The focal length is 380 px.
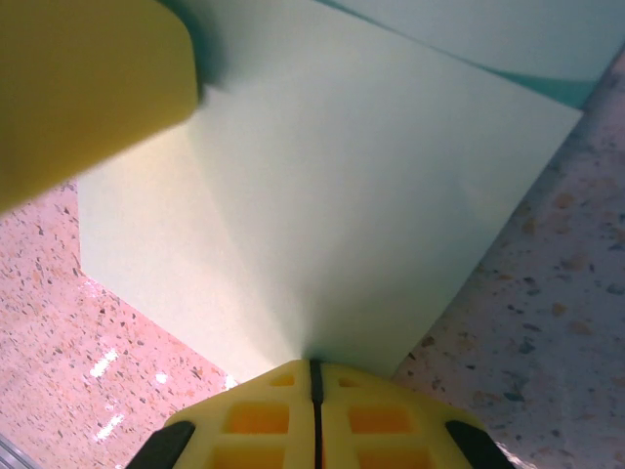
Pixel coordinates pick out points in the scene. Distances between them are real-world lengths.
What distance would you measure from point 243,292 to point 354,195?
1.53 inches

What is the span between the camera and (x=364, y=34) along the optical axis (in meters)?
0.057

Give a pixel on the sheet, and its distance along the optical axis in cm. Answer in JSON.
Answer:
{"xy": [322, 216], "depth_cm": 7.3}

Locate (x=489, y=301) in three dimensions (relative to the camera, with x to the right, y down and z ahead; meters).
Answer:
(0.030, 0.011, 0.066)

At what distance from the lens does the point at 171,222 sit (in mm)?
93

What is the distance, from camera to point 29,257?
0.435 feet

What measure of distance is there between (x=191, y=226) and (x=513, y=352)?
0.072 meters

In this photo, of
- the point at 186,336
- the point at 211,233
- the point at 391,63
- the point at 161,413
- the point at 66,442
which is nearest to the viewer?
the point at 391,63

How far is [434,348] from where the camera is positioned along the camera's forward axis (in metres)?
0.075

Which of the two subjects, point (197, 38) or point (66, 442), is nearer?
point (197, 38)

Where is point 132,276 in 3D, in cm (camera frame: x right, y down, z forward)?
(-5.2, 1.1, 11.0)

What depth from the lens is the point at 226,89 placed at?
71 millimetres

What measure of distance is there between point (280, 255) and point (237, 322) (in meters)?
0.026

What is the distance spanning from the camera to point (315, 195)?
0.235 ft

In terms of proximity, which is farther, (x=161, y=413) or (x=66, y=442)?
(x=66, y=442)

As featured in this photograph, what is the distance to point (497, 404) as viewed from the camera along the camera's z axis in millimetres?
74

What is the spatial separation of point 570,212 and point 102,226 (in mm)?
110

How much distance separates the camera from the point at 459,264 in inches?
2.56
